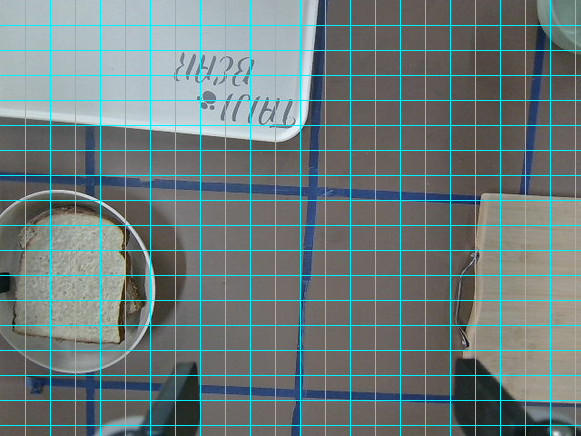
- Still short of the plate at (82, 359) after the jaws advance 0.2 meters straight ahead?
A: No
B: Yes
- B
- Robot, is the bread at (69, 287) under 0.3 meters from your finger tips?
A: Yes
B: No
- B
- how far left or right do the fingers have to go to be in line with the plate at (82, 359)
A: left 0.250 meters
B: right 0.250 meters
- A
